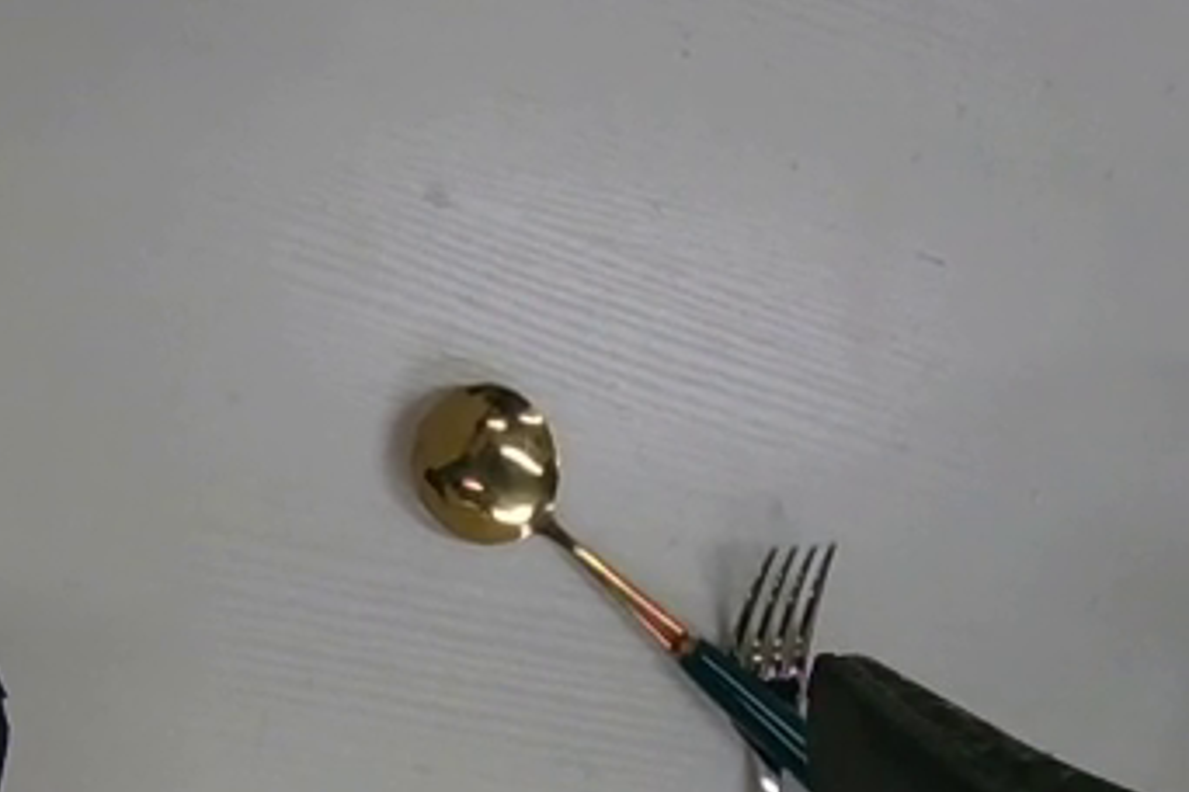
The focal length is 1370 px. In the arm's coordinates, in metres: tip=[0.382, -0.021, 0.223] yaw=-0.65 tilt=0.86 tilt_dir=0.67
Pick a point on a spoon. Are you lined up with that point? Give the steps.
Spoon: pixel (484, 460)
Where the gripper would land, going straight down: (203, 550)
Error right in the image ≈ 0.070 m
Error up in the image ≈ 0.023 m
Image right, in the arm's axes = (cos(yaw), sin(yaw)) = (cos(-0.65), sin(-0.65)) = (0.796, -0.605)
Image up, in the arm's axes = (-sin(yaw), cos(yaw)) = (0.605, 0.796)
Move = error right · image right + error up · image up = 0.070 · (0.796, -0.605) + 0.023 · (0.605, 0.796) = (0.070, -0.024) m
Target = tip + move = (0.382, -0.021) + (0.070, -0.024) = (0.452, -0.045) m
Distance to move = √(0.070² + (-0.024)²) = 0.074 m
Lined up (within 0.02 m)? 0.074 ≥ 0.02, so no
